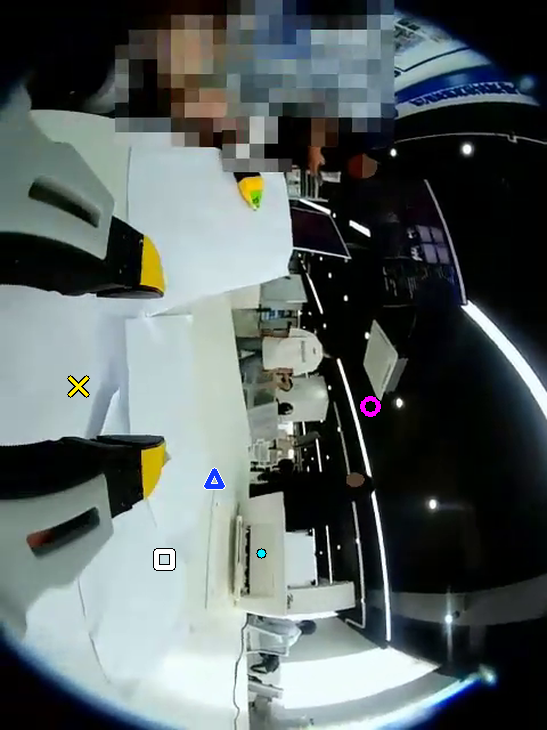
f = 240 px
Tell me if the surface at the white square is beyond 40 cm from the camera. No
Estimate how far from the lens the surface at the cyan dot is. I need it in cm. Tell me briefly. That's 55.6 cm.
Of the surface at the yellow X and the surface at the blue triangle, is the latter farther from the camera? Yes
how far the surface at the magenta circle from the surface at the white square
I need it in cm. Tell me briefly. About 459.8 cm.
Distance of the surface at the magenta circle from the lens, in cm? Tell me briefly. Looks like 426.1 cm.
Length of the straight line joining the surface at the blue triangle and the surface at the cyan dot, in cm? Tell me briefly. Somewhere around 36.7 cm.
